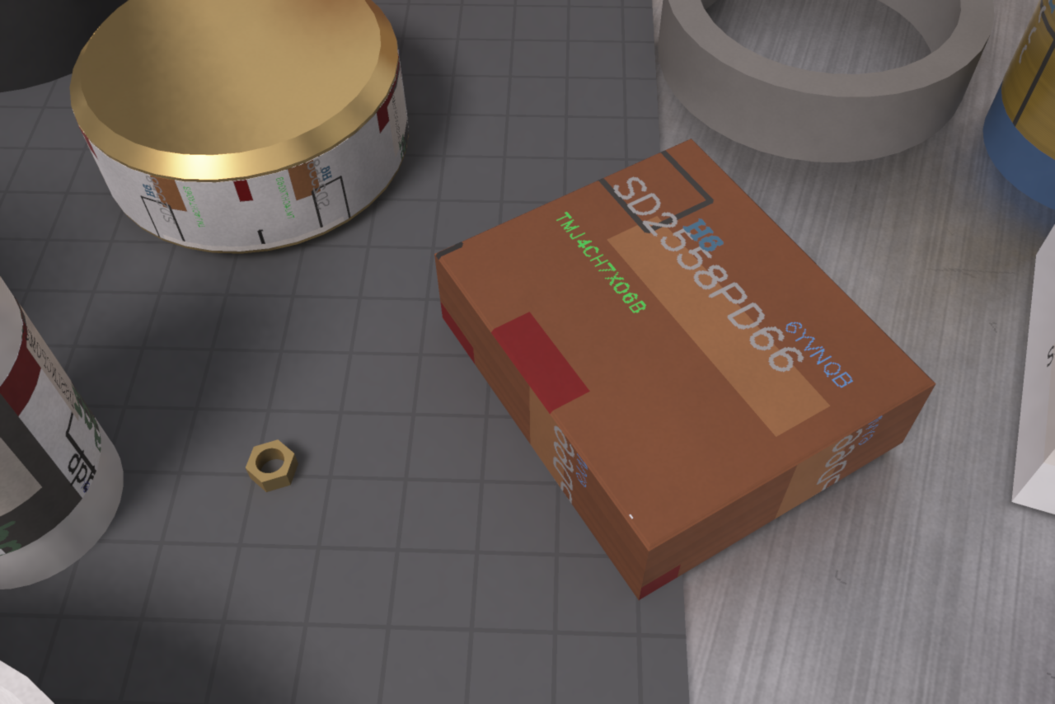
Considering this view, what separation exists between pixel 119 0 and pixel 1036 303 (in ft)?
0.909

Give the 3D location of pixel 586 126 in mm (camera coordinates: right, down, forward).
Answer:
(17, -66, 301)

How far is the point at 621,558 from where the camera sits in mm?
214

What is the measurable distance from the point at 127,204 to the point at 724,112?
16.5 centimetres

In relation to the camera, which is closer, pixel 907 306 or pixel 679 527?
pixel 679 527

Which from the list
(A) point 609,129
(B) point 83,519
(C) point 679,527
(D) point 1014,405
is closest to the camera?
(C) point 679,527

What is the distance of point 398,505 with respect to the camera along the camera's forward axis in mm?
231

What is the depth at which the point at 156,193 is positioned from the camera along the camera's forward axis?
25.4 cm

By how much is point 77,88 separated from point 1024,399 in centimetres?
24.6

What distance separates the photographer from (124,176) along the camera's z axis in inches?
10.05

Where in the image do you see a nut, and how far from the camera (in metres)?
[267, 455], 0.235 metres

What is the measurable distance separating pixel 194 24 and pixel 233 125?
4.3 cm

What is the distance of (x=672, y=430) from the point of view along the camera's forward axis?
0.211 metres

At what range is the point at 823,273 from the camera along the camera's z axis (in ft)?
0.768

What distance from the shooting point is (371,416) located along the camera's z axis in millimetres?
244

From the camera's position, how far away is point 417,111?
305 millimetres

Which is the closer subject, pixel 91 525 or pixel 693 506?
pixel 693 506

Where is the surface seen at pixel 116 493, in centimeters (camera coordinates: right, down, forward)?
(-9.2, 3.1, 23.0)
